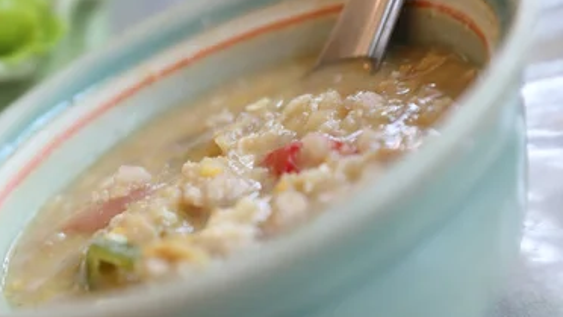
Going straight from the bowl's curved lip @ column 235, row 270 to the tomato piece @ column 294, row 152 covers five centimetres.
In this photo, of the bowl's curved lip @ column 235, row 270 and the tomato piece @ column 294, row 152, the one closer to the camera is the bowl's curved lip.
